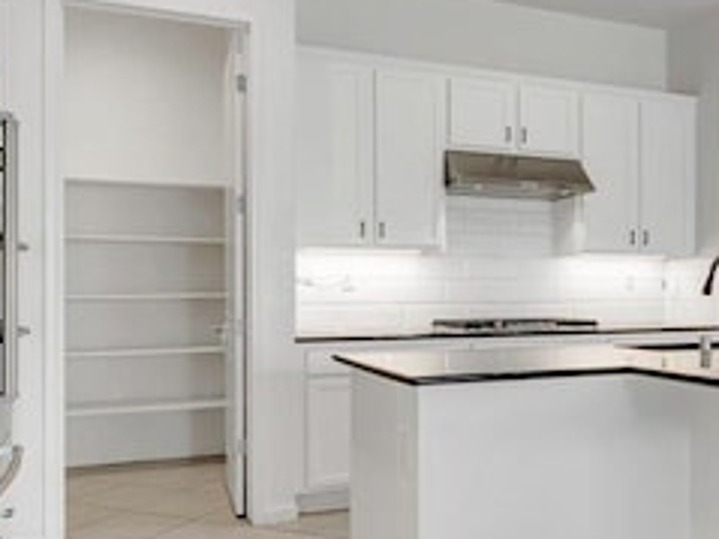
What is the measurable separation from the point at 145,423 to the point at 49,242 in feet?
6.86

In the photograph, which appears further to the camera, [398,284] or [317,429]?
[398,284]

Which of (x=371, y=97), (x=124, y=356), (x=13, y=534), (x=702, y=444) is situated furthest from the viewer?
(x=124, y=356)

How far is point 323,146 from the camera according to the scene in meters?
4.60

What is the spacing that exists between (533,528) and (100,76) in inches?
166

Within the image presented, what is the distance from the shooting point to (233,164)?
4.52 meters

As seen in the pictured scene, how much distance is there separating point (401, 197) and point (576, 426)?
7.93 feet

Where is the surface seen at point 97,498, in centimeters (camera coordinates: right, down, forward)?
(-134, 121, 484)

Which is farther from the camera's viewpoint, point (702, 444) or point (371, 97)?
point (371, 97)

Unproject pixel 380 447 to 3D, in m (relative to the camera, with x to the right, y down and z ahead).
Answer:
(0.08, 0.55, 2.68)

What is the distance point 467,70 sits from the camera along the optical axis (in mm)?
4870

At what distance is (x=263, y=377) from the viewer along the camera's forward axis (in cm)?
421

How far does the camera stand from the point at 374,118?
15.4ft

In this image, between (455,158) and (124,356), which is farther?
(124,356)

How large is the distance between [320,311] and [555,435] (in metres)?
2.55

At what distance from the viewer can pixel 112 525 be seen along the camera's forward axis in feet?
14.1

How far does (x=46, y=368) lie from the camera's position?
3.92m

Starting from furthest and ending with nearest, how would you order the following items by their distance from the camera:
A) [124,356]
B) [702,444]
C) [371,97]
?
[124,356] > [371,97] > [702,444]

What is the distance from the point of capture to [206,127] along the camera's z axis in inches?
227

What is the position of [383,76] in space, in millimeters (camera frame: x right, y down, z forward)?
(160, -1051, 4715)

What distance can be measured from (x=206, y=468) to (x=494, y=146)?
268 cm

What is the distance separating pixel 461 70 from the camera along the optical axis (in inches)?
192

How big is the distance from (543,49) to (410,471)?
12.4 feet
